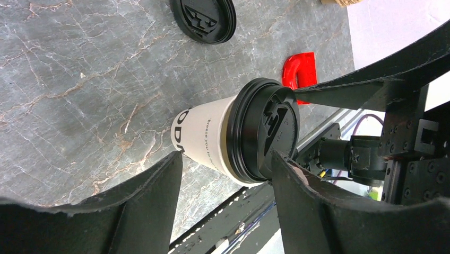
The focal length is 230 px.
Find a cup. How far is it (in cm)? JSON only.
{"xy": [228, 132], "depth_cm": 17.2}
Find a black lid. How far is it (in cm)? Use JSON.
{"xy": [205, 17], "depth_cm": 29.0}
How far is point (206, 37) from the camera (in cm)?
29.5
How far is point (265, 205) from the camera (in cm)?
39.3
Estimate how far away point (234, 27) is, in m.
0.306
